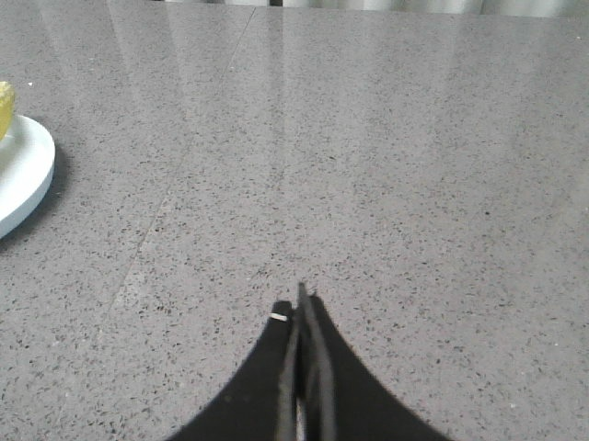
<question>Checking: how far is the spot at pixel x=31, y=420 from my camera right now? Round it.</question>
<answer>9 in</answer>
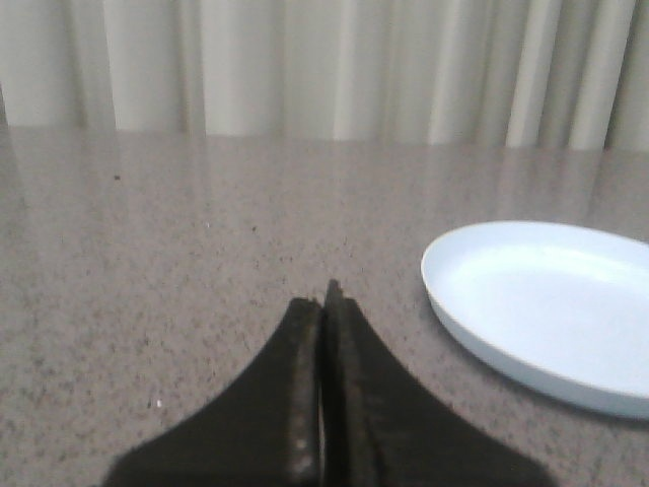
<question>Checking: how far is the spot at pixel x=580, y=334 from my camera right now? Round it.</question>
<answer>11 in</answer>
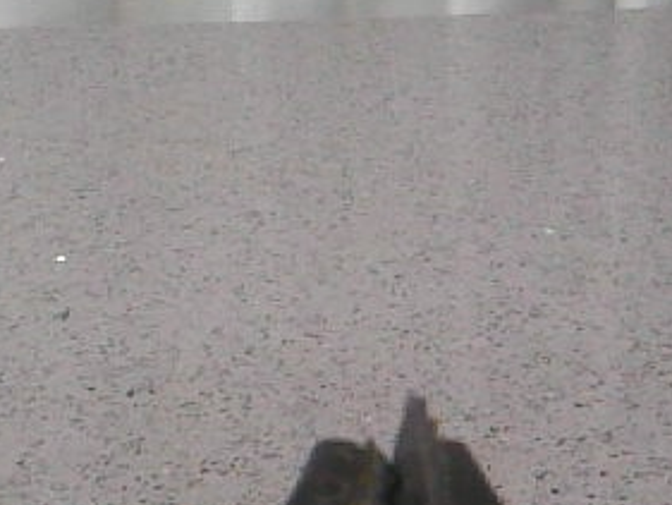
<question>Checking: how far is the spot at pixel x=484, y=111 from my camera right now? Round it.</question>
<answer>23 in</answer>
